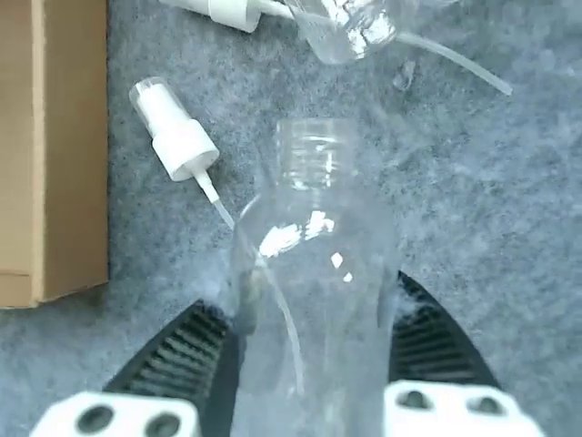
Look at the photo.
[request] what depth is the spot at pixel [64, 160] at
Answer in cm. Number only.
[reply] 16.2
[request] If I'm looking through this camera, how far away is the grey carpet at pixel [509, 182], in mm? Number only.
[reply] 156
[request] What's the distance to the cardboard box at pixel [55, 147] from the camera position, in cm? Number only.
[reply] 15.7
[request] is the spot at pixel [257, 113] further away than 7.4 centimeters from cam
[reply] Yes
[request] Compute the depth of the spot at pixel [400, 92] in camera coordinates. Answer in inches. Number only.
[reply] 6.4
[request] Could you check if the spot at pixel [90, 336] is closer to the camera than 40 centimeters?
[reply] Yes
